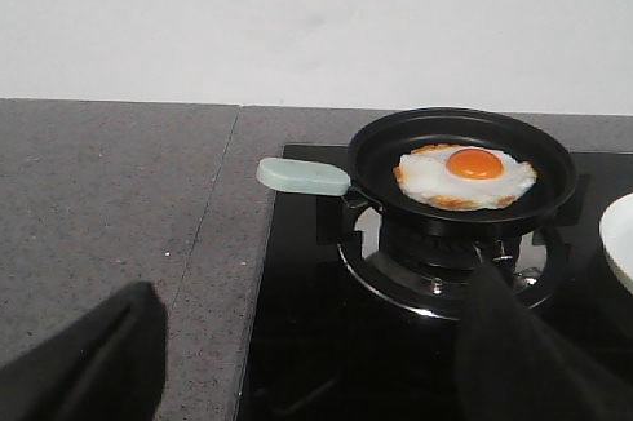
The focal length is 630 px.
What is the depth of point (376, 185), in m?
0.473
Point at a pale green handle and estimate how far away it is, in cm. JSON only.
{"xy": [284, 176], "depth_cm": 39.0}
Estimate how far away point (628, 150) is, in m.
0.665
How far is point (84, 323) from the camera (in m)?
0.097
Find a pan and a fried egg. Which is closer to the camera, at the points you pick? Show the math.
Pan: pixel (392, 137), depth ≈ 52.4 cm
Fried egg: pixel (457, 177), depth ≈ 47.2 cm
Compare the depths: 47.2 < 52.4
Closer: fried egg
